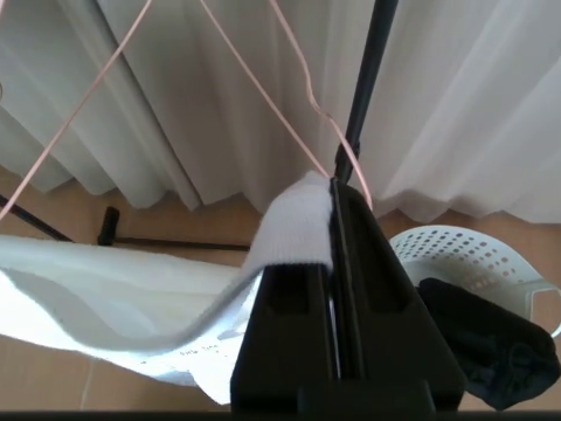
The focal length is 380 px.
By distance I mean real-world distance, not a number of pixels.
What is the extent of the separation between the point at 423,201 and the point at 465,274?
0.27 m

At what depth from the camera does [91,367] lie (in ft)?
3.97

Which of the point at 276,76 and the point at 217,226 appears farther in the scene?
the point at 217,226

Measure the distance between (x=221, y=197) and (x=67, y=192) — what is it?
602mm

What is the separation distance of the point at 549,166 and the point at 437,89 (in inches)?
20.18

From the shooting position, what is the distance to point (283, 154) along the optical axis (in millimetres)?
1121

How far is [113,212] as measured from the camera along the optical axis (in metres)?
1.39

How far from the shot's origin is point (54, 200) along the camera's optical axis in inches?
56.71

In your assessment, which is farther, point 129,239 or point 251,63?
point 129,239

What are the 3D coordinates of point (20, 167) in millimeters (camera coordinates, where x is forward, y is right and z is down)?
(1285, -861, -141)

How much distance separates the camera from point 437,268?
125.8 cm

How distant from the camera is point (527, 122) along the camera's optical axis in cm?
83.6

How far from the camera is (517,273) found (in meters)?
1.01

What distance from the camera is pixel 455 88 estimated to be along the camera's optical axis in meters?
0.74

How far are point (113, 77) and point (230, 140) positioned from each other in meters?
0.35

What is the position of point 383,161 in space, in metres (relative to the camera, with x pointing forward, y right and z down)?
(1.041, 0.286, -0.134)

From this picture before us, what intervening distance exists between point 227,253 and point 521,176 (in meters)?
0.96

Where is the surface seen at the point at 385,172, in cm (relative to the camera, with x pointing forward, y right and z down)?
(109.1, 30.3, -11.0)

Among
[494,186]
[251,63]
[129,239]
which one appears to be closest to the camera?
[251,63]

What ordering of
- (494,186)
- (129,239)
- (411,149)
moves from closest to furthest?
1. (411,149)
2. (494,186)
3. (129,239)

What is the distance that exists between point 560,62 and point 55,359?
60.07 inches

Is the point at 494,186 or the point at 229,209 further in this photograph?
the point at 229,209

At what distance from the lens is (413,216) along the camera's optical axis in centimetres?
136.4
